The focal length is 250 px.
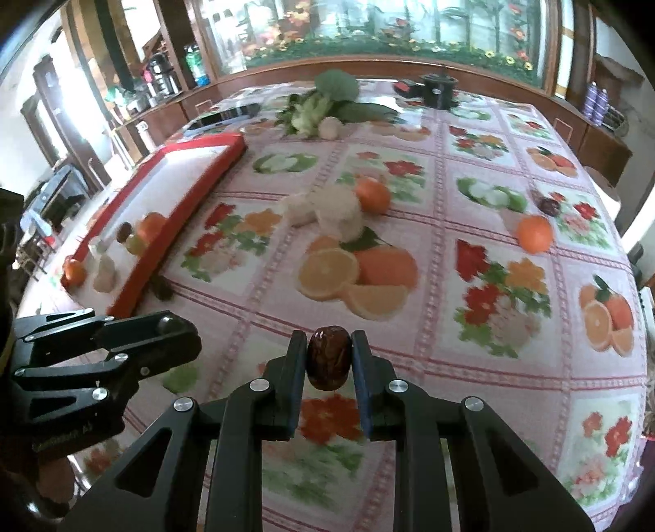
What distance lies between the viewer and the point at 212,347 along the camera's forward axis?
0.541 ft

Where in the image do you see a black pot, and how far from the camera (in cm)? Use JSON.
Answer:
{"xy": [440, 90], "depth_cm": 31.7}

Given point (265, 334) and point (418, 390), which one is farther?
point (265, 334)

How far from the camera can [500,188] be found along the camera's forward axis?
21.6cm

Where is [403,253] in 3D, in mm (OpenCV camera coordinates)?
(60, -15, 188)

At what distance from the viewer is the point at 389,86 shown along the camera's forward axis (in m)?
0.421

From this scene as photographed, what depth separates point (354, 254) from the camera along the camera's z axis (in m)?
0.194

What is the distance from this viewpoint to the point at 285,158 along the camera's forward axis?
0.288m

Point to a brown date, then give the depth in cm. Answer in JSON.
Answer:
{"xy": [328, 357], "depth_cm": 10.8}

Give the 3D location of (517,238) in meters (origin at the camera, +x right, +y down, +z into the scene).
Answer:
(0.174, -0.031, 0.178)

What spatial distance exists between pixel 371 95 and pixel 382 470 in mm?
548

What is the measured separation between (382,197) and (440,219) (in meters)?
0.058

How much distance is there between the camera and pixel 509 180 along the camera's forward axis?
221 mm

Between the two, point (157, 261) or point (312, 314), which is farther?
point (157, 261)

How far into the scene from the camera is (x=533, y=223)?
0.153 m

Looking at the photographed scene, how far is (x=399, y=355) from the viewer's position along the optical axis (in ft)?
0.481

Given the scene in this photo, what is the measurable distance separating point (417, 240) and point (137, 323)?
209 millimetres

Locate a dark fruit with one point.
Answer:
[549,205]

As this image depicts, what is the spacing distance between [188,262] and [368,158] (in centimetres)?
22.3

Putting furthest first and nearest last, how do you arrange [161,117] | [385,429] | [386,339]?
1. [161,117]
2. [386,339]
3. [385,429]
